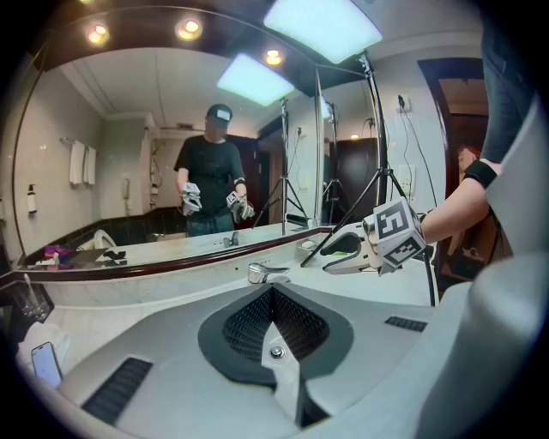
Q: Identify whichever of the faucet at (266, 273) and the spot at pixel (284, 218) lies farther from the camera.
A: The spot at pixel (284, 218)
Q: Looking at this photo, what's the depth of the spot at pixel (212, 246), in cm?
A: Roughly 71.6 cm
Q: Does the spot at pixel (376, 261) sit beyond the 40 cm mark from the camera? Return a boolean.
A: False
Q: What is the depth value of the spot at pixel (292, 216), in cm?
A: Roughly 115.6 cm
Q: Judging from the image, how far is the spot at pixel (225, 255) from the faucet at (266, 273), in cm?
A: Roughly 14.6 cm
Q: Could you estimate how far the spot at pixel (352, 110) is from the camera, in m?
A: Roughly 0.692 m
